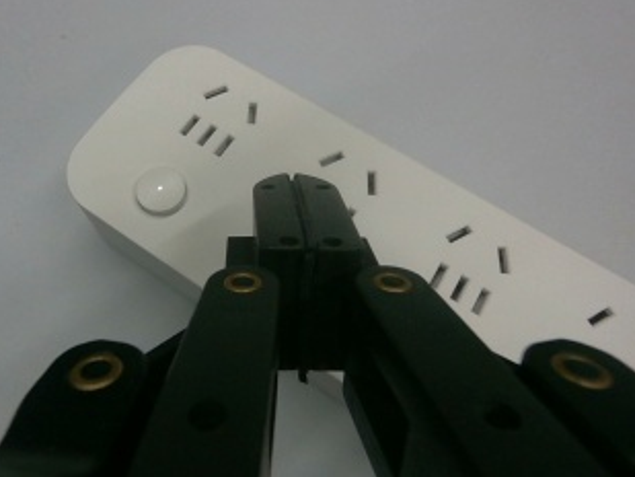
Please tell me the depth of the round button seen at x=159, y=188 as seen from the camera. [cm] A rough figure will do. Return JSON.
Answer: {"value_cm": 13}
